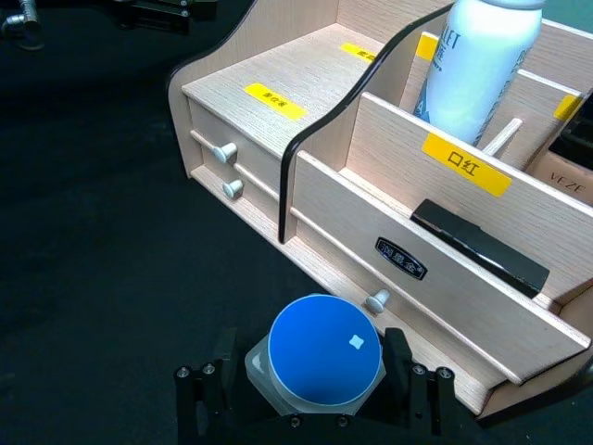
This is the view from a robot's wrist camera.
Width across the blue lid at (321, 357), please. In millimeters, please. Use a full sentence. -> To grasp the blue lid at (321, 357), the gripper must open about 52 millimeters.
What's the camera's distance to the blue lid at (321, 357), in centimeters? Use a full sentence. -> From the viewpoint of this photo, the blue lid at (321, 357) is 17.0 centimeters away.
